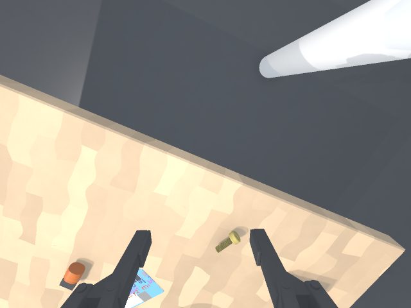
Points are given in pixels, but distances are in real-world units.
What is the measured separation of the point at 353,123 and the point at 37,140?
111.7cm

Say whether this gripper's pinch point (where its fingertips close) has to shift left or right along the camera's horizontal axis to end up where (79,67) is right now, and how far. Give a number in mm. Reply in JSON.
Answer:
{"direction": "left", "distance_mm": 538}

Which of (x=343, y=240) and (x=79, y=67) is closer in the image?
(x=343, y=240)

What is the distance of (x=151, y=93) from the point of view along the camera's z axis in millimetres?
888

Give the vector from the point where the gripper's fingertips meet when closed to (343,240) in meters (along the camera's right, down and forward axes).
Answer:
(0.182, 0.052, 0.109)

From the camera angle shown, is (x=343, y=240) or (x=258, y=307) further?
(x=258, y=307)

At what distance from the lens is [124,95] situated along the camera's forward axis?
2.930 feet

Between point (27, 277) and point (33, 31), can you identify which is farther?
point (33, 31)

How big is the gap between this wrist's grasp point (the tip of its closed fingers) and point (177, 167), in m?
0.097

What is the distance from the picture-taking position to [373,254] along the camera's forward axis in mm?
264

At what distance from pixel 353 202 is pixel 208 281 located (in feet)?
3.572

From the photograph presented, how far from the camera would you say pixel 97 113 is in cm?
92.1

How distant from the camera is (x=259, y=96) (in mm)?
884

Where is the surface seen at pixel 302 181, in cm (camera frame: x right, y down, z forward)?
(49.4, 13.9, 101.2)

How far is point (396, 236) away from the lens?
1.109 m

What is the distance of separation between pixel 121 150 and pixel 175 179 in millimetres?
69

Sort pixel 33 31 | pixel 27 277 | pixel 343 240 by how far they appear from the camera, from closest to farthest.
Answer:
1. pixel 343 240
2. pixel 27 277
3. pixel 33 31

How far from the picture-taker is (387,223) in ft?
3.554

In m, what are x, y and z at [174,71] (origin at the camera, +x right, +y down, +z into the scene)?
(-0.134, -0.355, 0.857)

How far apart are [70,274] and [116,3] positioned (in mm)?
929

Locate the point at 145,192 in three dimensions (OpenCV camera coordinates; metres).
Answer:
(-0.072, 0.047, 0.240)

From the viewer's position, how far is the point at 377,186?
1.013m

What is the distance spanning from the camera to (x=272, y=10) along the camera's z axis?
0.778 m

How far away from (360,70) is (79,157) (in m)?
1.071

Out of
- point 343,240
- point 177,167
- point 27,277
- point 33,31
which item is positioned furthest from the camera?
point 33,31

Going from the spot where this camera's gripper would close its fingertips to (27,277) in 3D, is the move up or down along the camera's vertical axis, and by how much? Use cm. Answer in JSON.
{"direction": "down", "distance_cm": 11.8}

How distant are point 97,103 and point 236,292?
924 mm
